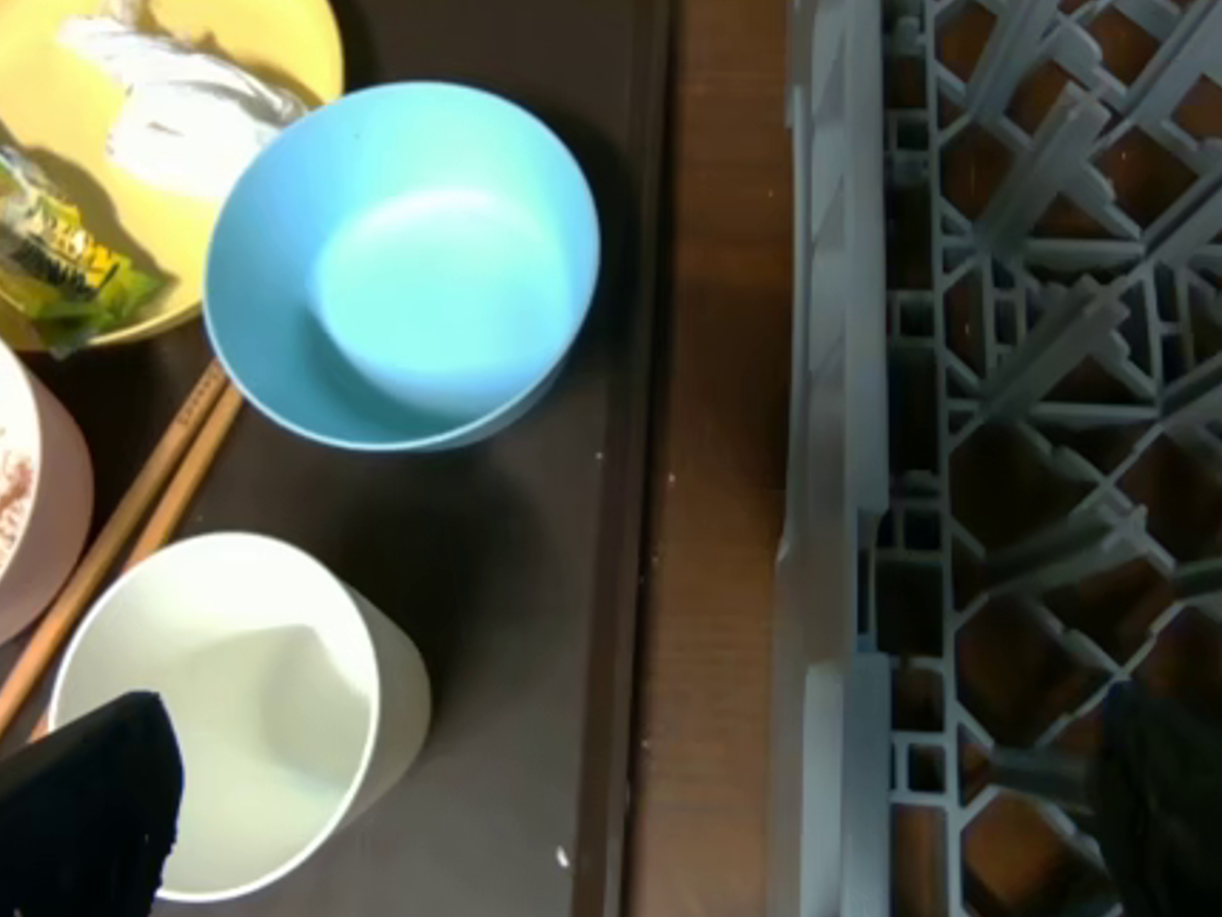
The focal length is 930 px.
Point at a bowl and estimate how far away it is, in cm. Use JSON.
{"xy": [405, 237], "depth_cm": 31.6}
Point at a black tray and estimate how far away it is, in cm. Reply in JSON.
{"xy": [482, 536], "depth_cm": 29.3}
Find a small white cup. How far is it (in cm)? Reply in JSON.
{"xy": [229, 630], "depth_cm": 25.5}
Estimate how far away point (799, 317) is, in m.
0.263
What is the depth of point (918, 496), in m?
0.272
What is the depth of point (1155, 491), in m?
0.276
